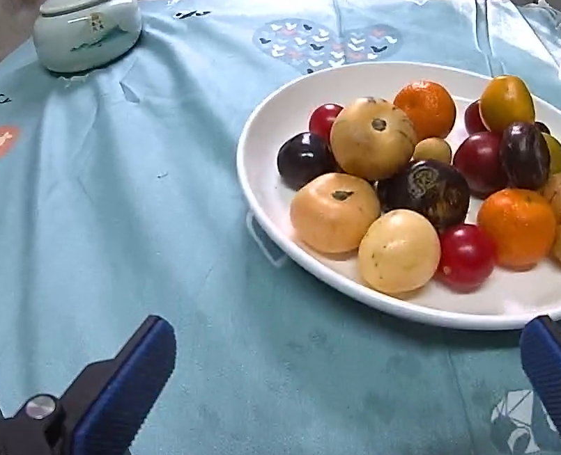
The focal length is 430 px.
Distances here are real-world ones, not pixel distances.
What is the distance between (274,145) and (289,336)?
5.14 inches

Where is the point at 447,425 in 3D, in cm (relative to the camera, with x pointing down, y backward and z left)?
(8.8, -16.2, -6.9)

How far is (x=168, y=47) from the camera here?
436mm

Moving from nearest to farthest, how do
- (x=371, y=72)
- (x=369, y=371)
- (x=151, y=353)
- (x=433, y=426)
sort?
(x=151, y=353)
(x=433, y=426)
(x=369, y=371)
(x=371, y=72)

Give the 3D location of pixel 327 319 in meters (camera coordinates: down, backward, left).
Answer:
(0.045, -0.205, -0.022)

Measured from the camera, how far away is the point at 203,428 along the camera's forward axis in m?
0.17

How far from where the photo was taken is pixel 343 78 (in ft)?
1.06

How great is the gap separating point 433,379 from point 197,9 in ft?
1.75

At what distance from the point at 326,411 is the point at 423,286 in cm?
7.9

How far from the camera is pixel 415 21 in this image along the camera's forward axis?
48.5cm

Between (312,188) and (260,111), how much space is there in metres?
0.09

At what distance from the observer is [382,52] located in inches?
16.80

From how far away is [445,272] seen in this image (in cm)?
19.4

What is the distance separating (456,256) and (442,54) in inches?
12.18

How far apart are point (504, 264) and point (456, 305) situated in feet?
0.13

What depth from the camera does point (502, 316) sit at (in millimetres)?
156

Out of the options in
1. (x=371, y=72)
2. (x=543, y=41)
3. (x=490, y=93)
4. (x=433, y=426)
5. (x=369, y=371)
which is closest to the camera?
(x=433, y=426)

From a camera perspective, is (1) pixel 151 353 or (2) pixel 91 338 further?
(2) pixel 91 338

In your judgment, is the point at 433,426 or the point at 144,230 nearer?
the point at 433,426

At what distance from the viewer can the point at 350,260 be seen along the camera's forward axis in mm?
216

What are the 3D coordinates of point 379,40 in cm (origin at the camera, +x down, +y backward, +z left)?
(-21.4, -44.6, -10.9)

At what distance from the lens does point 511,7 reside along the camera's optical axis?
0.52m

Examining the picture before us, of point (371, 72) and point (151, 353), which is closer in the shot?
point (151, 353)
